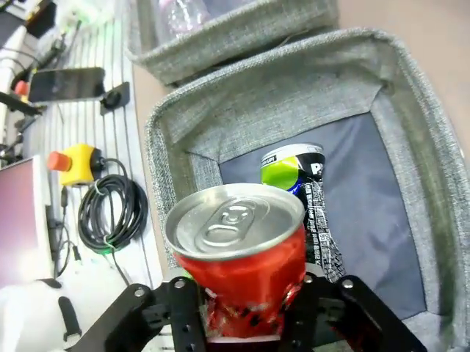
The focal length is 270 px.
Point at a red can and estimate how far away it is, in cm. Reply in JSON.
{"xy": [236, 235], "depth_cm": 10.6}
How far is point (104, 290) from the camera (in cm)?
38.3
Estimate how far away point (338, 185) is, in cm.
22.8
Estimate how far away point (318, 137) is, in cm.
24.0
